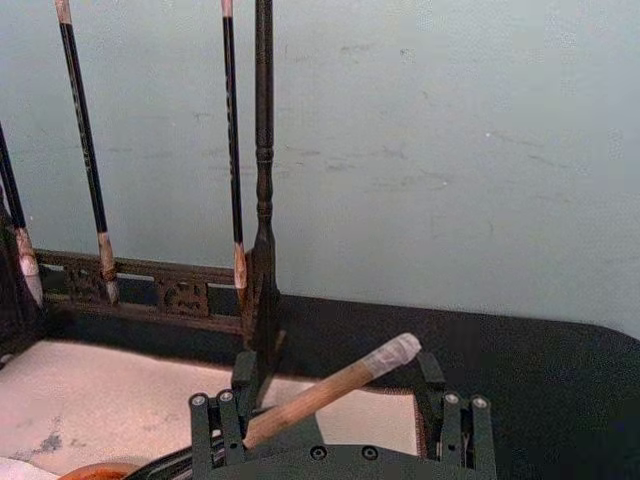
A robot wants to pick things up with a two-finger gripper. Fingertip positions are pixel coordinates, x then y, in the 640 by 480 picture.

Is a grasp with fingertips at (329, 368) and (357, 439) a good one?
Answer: Yes

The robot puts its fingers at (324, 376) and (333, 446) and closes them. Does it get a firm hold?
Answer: Yes

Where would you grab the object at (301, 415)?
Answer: [[327, 374], [346, 437]]

